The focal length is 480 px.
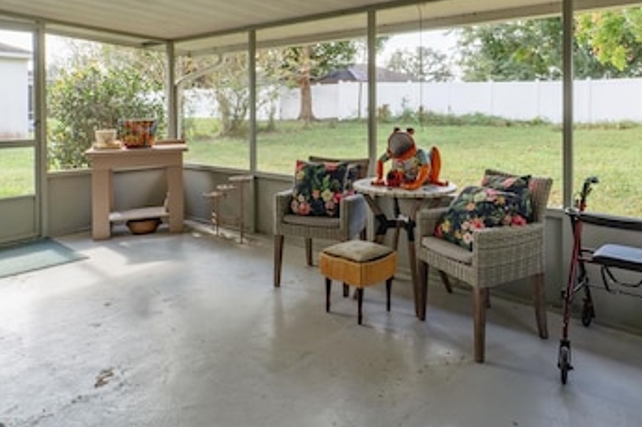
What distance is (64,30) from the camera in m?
5.07

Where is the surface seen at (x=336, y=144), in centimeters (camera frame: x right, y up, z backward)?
(21, 87, -578)

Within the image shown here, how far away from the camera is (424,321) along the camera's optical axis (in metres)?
3.11

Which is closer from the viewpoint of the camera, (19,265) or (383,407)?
(383,407)

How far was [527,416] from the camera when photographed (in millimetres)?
2119

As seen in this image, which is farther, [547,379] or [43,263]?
[43,263]

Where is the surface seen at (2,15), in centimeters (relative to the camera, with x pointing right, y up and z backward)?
(-300, 190, -455)

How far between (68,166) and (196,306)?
3043 mm

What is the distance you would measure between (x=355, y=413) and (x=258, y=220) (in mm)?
3324

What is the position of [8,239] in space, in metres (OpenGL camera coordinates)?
(-3.02, -0.20, -5.02)

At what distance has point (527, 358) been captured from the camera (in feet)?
8.56

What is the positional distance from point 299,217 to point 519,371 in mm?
1890

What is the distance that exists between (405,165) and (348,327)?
1107 mm

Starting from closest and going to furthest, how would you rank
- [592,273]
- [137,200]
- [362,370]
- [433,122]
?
[362,370], [592,273], [433,122], [137,200]

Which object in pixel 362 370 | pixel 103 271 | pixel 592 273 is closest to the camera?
pixel 362 370

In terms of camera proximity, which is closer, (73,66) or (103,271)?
(103,271)

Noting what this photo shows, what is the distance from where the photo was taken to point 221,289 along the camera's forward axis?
3.72 metres

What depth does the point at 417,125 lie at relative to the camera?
16.3 ft

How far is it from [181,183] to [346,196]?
8.48ft

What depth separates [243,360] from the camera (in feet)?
8.78

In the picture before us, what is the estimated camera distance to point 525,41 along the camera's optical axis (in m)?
5.53

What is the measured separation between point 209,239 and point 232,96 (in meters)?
2.26

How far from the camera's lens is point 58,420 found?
2.24 meters
